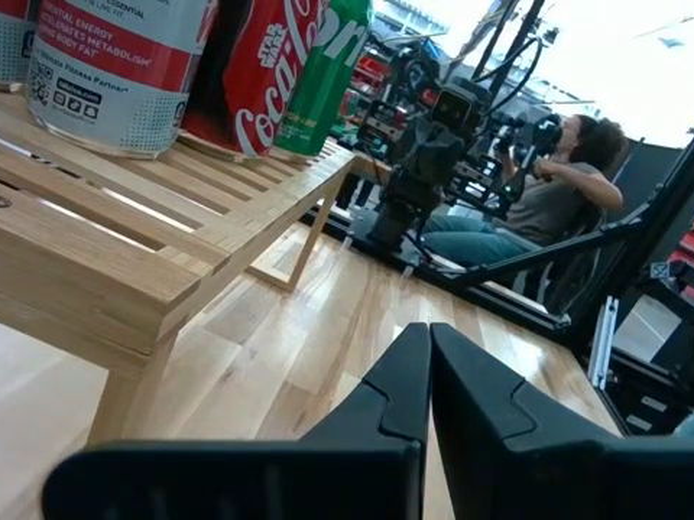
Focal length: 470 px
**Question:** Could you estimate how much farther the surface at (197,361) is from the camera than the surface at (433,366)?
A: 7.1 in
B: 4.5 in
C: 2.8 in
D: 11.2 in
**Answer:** D: 11.2 in

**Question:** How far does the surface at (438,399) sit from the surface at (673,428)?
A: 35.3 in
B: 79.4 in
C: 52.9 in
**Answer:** A: 35.3 in

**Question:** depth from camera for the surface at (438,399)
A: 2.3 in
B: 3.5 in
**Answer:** B: 3.5 in

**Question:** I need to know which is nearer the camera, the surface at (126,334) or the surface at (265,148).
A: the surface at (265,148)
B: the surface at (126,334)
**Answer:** B: the surface at (126,334)

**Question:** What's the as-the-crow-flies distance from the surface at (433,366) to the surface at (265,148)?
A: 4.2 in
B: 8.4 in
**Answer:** B: 8.4 in

